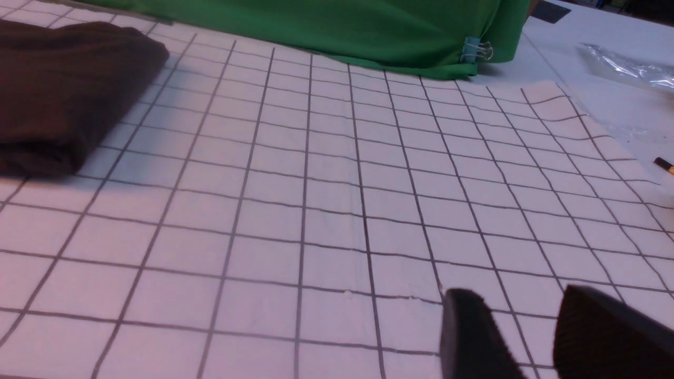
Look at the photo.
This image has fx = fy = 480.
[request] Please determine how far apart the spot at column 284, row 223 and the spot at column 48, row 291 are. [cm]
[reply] Best guess: 15 cm.
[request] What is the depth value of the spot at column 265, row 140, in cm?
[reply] Depth: 43 cm.
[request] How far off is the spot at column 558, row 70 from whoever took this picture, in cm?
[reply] 72 cm.
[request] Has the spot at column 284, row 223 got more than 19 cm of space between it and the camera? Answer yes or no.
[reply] yes
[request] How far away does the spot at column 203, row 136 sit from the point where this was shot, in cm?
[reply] Estimated at 42 cm.
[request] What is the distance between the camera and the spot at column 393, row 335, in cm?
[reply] Its depth is about 28 cm.
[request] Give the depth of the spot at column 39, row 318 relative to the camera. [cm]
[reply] Depth: 25 cm.
